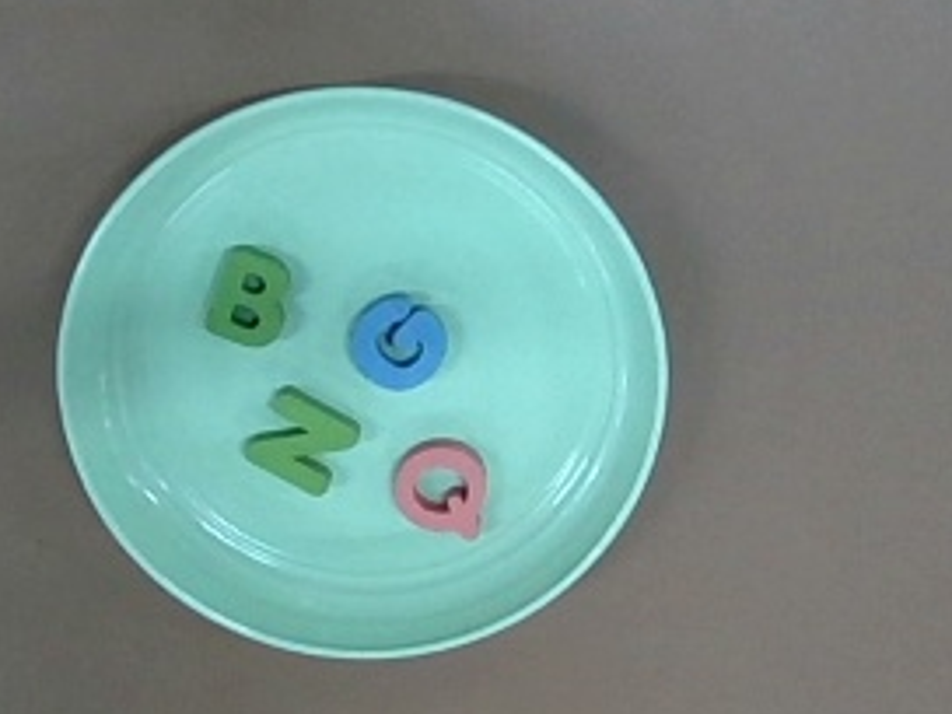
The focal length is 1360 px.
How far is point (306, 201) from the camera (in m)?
0.44
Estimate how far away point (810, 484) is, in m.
0.48
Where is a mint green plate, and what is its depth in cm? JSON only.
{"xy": [376, 190], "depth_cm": 44.4}
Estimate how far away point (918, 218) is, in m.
0.46
